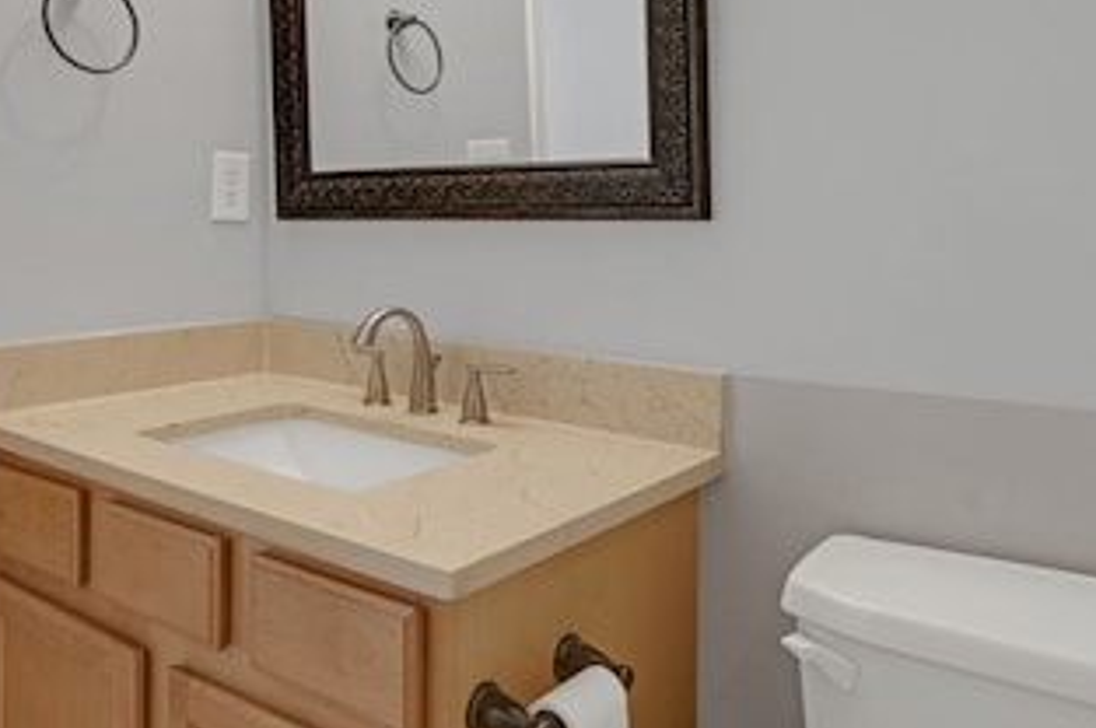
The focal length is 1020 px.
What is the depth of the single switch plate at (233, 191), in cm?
183.3
